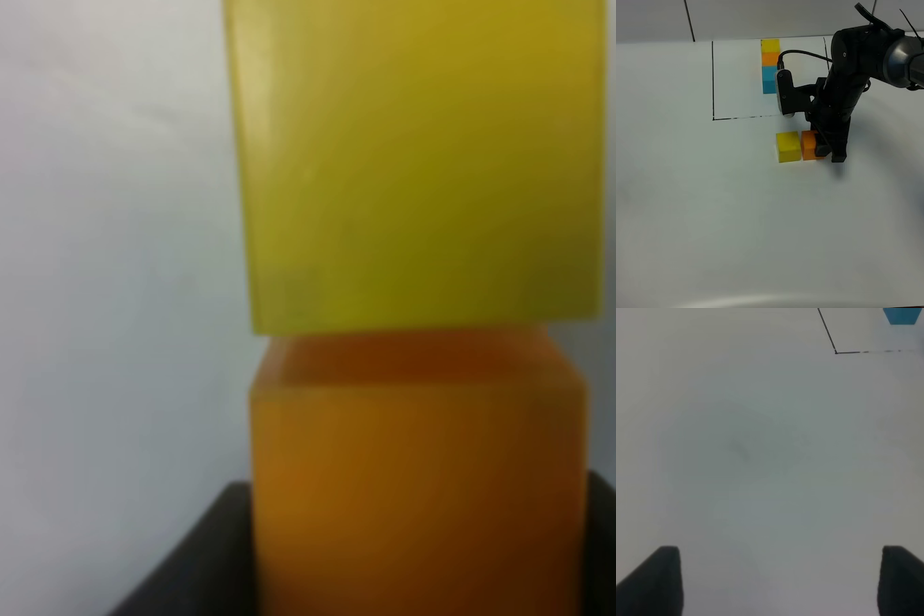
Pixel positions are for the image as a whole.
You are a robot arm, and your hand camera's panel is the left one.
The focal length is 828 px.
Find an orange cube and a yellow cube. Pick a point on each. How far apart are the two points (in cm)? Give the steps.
Orange cube: at (419, 493), depth ≈ 9.9 cm
Yellow cube: at (419, 150), depth ≈ 8.6 cm
Difference across the image ≈ 3.8 cm
Depth difference = 9.9 − 8.6 = 1.3 cm
Straight-line distance = √(difference across the image² + depth difference²) = √(3.8² + 1.3²) = 4.0 cm
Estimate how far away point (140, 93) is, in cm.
12.5
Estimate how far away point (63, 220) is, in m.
0.127
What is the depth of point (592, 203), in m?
0.089
